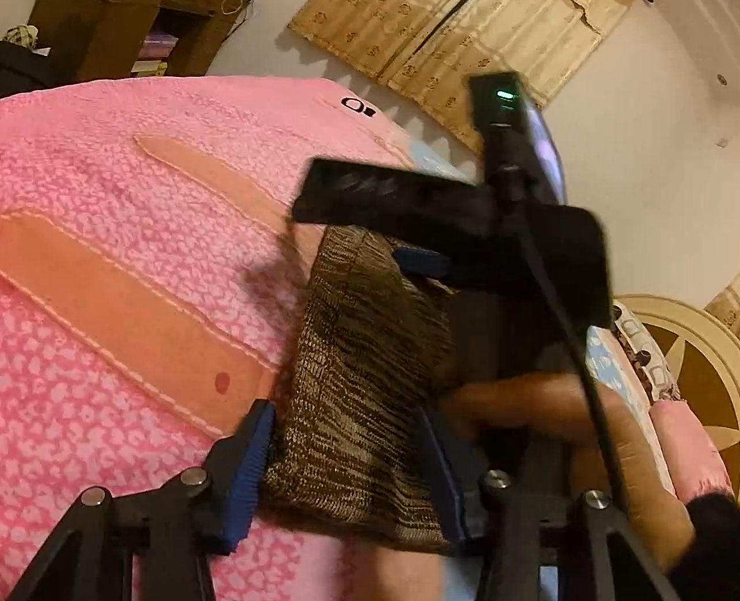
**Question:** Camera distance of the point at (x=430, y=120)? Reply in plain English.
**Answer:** The point at (x=430, y=120) appears at a camera distance of 178.3 cm.

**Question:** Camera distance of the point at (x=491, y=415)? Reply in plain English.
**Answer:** The point at (x=491, y=415) appears at a camera distance of 12.0 cm.

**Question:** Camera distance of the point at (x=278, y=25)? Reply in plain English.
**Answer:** The point at (x=278, y=25) appears at a camera distance of 147.0 cm.

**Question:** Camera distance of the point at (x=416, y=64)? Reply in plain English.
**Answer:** The point at (x=416, y=64) appears at a camera distance of 155.4 cm.

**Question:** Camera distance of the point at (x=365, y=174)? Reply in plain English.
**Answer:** The point at (x=365, y=174) appears at a camera distance of 12.8 cm.

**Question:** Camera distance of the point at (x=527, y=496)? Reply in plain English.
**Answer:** The point at (x=527, y=496) appears at a camera distance of 6.6 cm.

